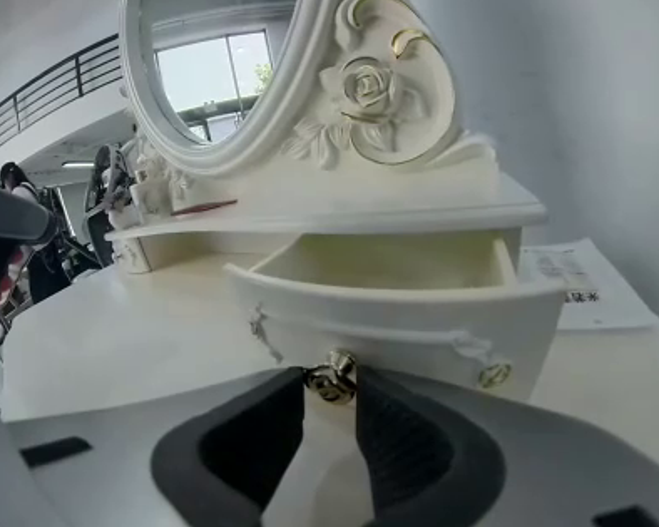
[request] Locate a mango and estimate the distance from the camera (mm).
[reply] There isn't a mango in this view.
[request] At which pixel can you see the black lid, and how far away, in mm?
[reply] I can't tell, because I don't see any black lid.
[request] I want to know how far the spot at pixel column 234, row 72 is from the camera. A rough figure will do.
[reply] roughly 3498mm
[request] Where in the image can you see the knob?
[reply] column 330, row 373
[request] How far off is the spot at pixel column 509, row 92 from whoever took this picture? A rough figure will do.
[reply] roughly 340mm
